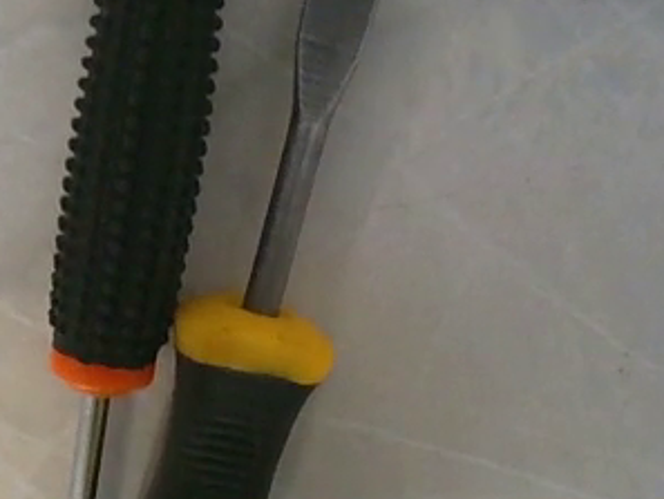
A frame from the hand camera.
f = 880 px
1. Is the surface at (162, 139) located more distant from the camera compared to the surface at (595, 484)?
No.
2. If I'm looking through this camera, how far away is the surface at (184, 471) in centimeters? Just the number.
9.0
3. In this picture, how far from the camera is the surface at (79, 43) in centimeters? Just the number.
8.9
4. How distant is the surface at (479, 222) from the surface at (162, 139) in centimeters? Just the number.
3.8
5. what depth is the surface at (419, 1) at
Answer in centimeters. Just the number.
9.5
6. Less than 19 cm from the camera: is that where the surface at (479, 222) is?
Yes.
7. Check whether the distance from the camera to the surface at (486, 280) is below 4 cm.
No.
